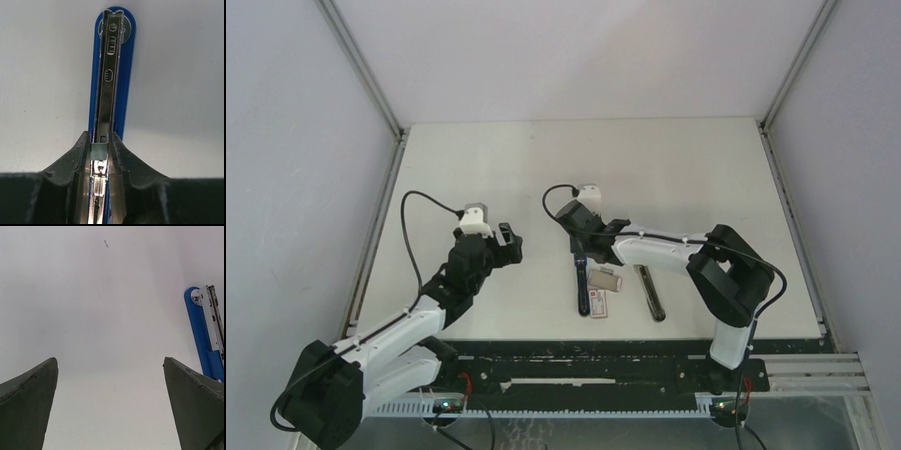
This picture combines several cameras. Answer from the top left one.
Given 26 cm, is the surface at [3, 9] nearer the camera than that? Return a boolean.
true
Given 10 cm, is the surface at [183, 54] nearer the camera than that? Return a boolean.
false
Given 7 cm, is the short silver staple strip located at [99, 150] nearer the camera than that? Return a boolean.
false
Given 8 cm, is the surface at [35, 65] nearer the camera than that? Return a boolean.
false
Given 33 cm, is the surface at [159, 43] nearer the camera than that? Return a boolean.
true
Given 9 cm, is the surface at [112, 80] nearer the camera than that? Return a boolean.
false
